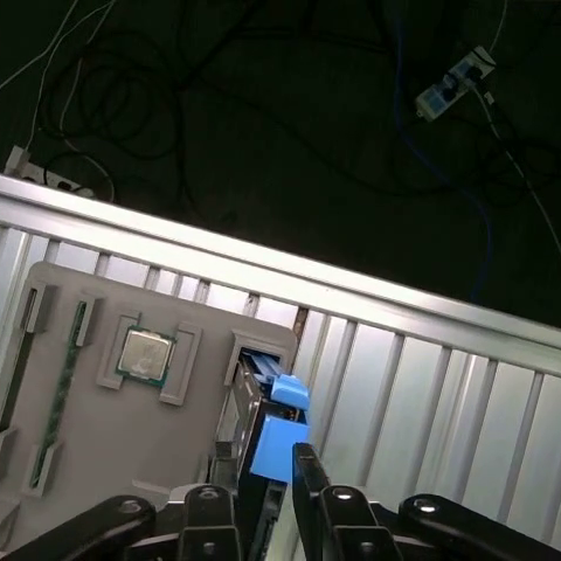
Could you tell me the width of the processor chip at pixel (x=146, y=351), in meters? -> 0.034 meters.
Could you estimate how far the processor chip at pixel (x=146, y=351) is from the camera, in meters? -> 0.335 meters.
